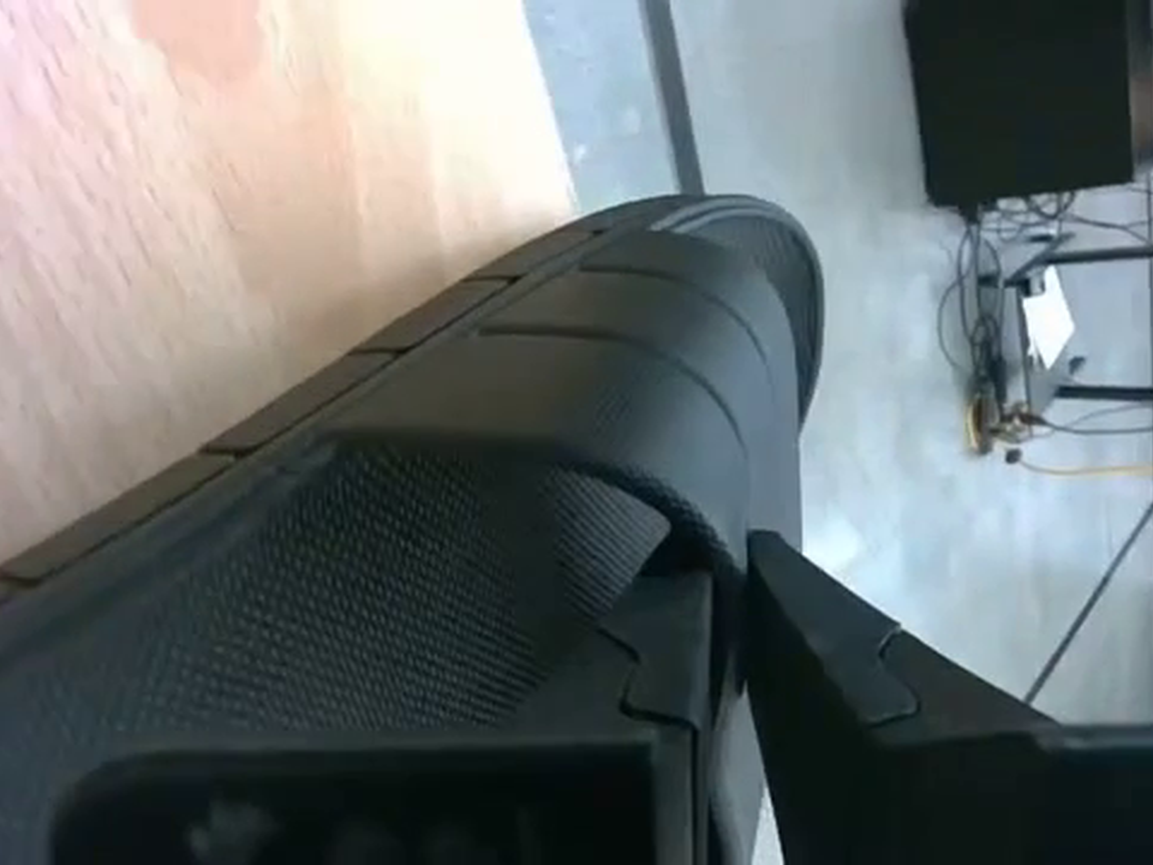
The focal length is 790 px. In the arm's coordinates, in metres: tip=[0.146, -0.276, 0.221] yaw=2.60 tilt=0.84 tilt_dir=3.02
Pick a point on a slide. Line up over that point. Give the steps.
Slide: pixel (676, 549)
Spot straight below the gripper: (581, 527)
Error right in the picture ≈ -0.016 m, ignoring height (the point only appears right of the landing spot because of the viewpoint)
Error up in the picture ≈ 0.005 m, ignoring height (the point only appears below the landing spot because of the viewpoint)
Picture right, in the arm's axes = (cos(yaw), sin(yaw)) = (cos(2.60), sin(2.60)) = (-0.857, 0.516)
Picture up, in the arm's axes = (-sin(yaw), cos(yaw)) = (-0.516, -0.857)
Move = error right × picture right + error up × picture up = -0.016 × (-0.857, 0.516) + 0.005 × (-0.516, -0.857) = (0.011, -0.013) m
New position = tip + move = (0.146, -0.276) + (0.011, -0.013) = (0.157, -0.289) m
Distance to move = √(0.011² + (-0.013)²) = 0.017 m
Lined up before the move (within 0.02 m)? 0.017 < 0.02, so yes
